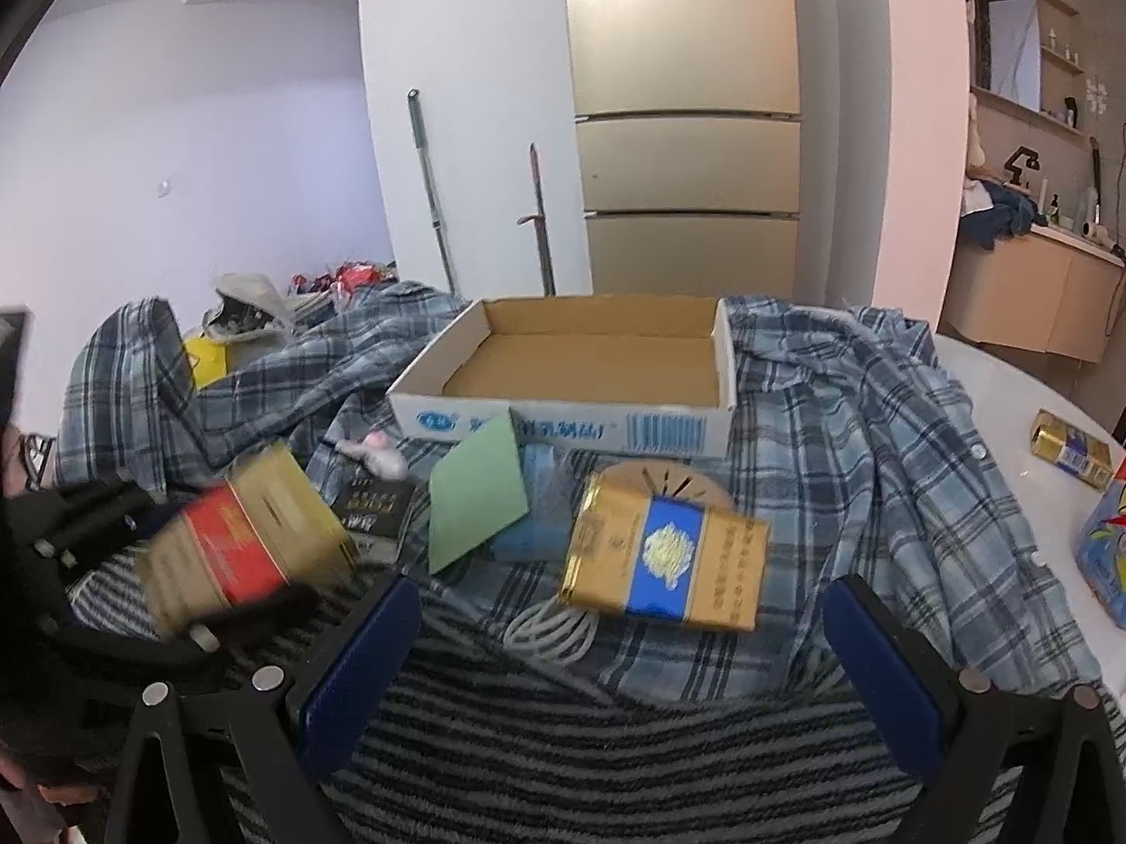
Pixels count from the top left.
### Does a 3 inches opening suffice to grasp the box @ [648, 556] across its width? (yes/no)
yes

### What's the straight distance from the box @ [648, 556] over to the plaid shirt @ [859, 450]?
6.9 inches

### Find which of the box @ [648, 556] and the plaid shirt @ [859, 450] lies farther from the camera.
the plaid shirt

